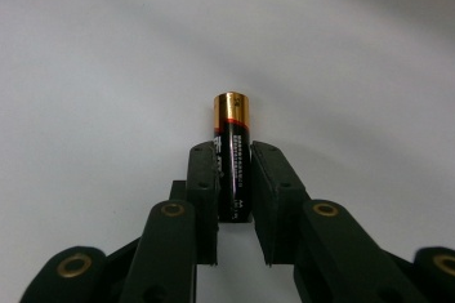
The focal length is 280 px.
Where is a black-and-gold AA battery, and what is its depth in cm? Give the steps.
Position in the image: (231, 119)
Endpoints: (231, 92), (233, 222)
Span in pixels = sqrt((233 - 231)^2 + (222 - 92)^2) = 130 px
Real span ≈ 4.1 cm
Distance from the camera = focal length * real span / span in pixels = 280 * 4.1 / 130 = 8.8 cm
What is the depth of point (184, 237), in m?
0.06
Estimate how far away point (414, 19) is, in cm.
12.7
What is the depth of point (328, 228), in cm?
6.4
